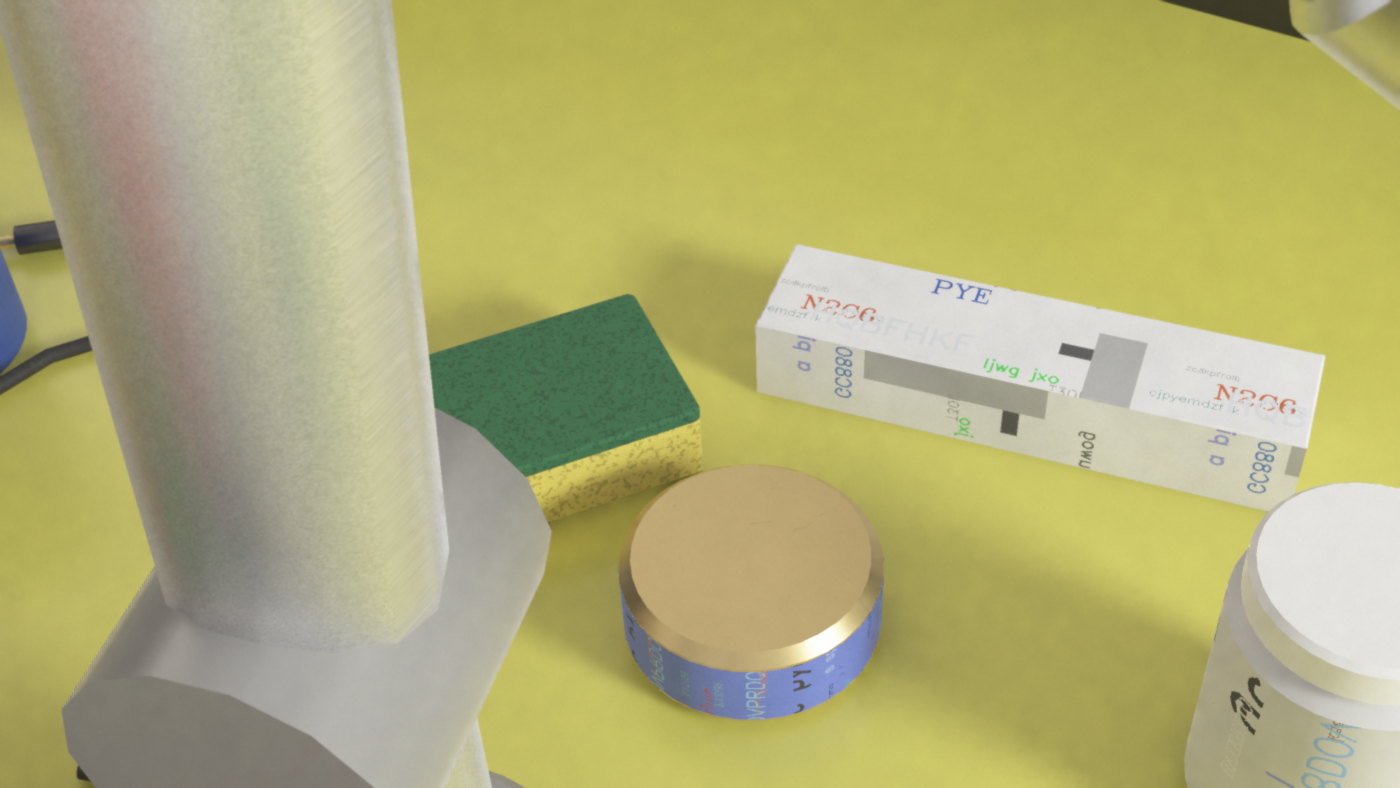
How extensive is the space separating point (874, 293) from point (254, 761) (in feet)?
1.163

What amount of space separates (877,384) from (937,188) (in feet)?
0.451

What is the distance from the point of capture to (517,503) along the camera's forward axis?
434 millimetres

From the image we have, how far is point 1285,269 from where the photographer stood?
0.741 meters

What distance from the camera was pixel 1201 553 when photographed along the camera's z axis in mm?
643

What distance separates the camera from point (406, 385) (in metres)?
0.354

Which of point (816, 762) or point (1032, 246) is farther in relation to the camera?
point (1032, 246)

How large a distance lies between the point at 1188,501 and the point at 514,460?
234mm

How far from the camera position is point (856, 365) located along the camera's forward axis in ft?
2.215

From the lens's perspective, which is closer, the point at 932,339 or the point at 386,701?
the point at 386,701

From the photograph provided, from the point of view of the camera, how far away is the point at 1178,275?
74.0 centimetres

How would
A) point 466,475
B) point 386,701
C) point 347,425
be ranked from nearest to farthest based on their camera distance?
point 347,425
point 386,701
point 466,475

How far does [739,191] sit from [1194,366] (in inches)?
8.50

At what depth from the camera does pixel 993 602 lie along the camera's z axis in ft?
2.072

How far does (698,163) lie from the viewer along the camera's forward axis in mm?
800

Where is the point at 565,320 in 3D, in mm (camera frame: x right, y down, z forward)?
(-49, -27, 687)

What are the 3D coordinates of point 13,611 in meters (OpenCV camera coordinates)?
(-0.233, 0.074, 0.644)
